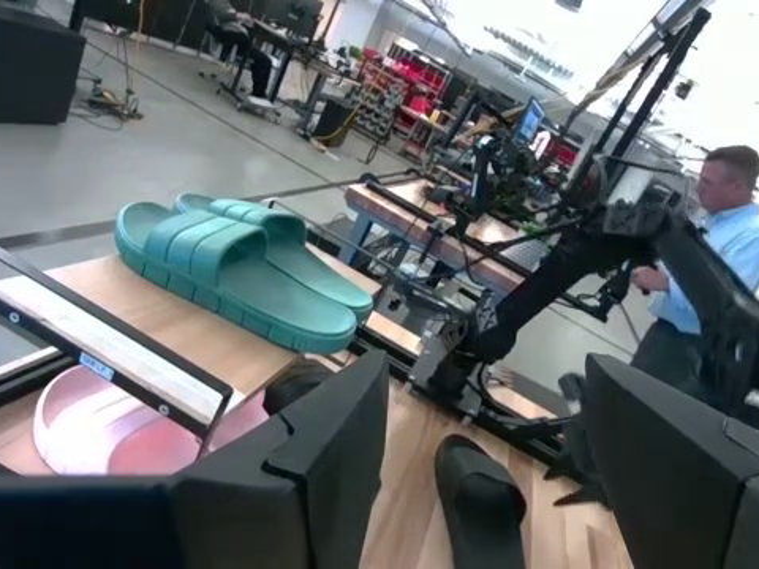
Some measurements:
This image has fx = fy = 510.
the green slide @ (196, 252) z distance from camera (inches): 18.3
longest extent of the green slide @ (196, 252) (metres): 0.252
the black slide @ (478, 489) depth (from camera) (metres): 0.579
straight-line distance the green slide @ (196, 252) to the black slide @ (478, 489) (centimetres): 38.8
